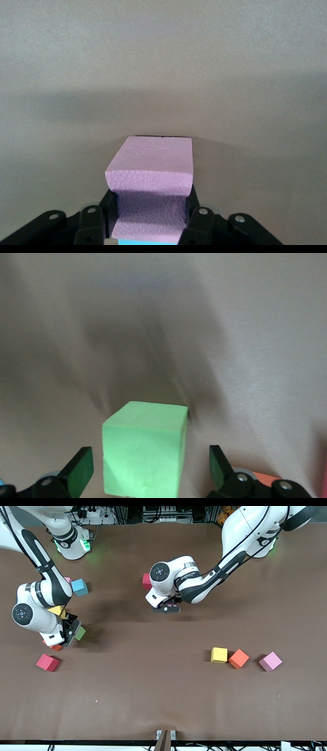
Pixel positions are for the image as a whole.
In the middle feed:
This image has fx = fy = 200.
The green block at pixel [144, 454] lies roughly 0.026 meters from the fingertips.
